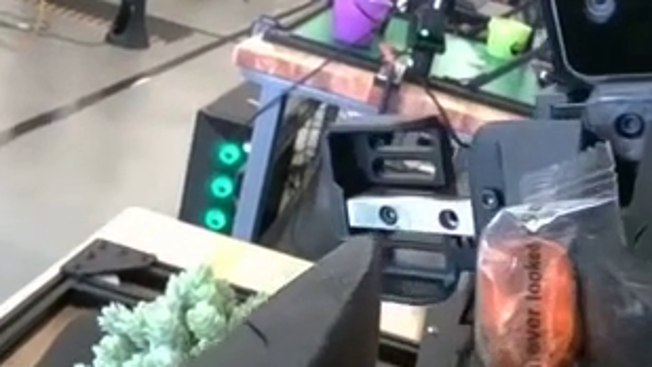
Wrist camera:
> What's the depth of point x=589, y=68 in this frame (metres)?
0.176 m from the camera.
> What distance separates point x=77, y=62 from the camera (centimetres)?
Depth: 381.4 cm.
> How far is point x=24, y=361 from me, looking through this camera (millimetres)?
Depth: 544 mm.
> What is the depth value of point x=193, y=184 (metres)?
Somewhere near 2.280 m.
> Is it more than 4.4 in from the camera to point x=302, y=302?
No.
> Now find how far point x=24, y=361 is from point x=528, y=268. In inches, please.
I get 20.5 in.
